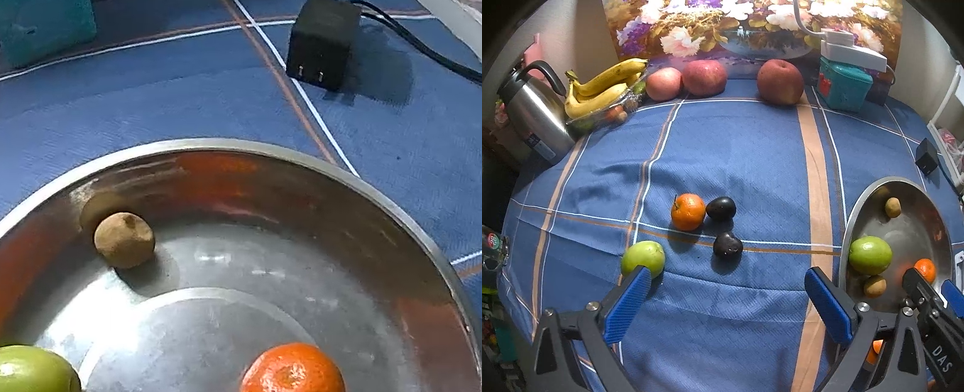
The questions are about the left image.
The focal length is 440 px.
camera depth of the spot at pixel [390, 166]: 24.7 centimetres.
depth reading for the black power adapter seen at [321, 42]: 25.9 centimetres.
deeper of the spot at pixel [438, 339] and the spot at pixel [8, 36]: The spot at pixel [8, 36].
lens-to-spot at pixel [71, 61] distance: 29.5 centimetres.
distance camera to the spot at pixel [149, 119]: 25.7 centimetres.
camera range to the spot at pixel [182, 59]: 29.5 centimetres.
